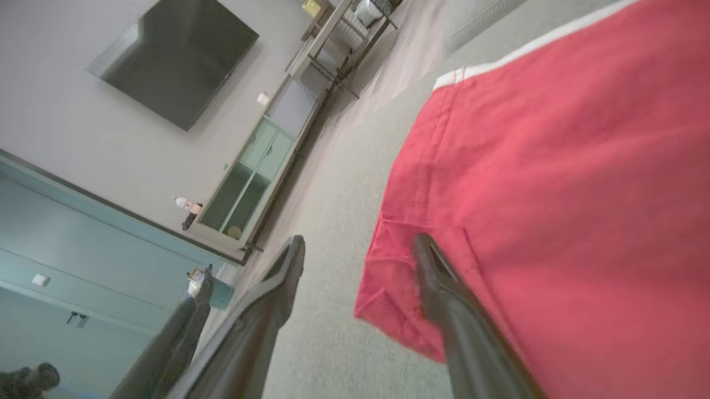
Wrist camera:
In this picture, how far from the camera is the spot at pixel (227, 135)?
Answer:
Roughly 89.7 in
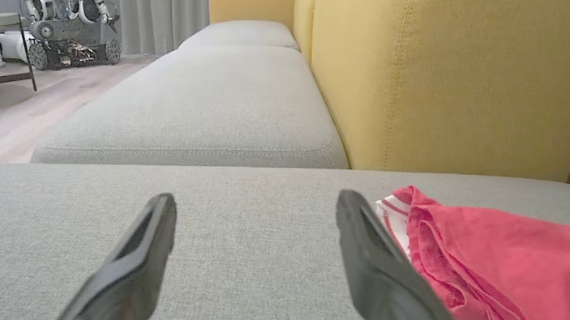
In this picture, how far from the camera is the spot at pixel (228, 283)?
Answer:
Roughly 10.9 in
